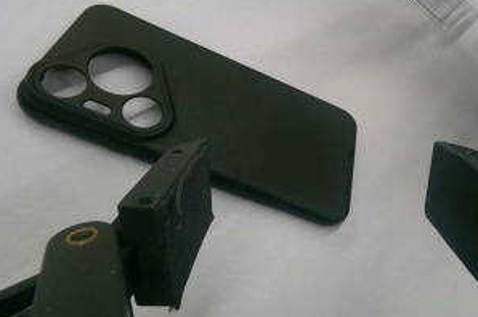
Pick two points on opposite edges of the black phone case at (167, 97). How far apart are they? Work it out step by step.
Real span ≈ 16.3 cm
Endpoints: (47, 53), (352, 166)
Span in the image = √((352 − 47)² + (166 − 53)²) = 325 px
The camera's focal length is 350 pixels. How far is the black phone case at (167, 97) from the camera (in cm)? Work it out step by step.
Distance from the camera = focal length × real span ÷ span in the image = 350 × 16.3 ÷ 325 = 17.6 cm
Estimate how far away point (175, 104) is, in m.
0.171
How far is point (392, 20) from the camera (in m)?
0.309
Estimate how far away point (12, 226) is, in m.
0.131
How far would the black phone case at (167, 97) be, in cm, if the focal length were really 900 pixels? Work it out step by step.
Distance from the camera = focal length × real span ÷ span in the image = 900 × 16.3 ÷ 325 = 45.1 cm
